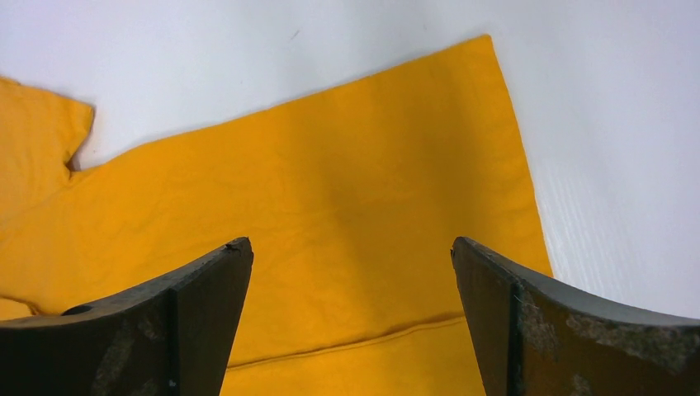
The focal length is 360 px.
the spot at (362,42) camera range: 28.6 centimetres.
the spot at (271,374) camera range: 30.7 centimetres.
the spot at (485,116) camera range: 27.0 centimetres.
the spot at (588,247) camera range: 26.5 centimetres.
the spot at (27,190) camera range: 34.6 centimetres.
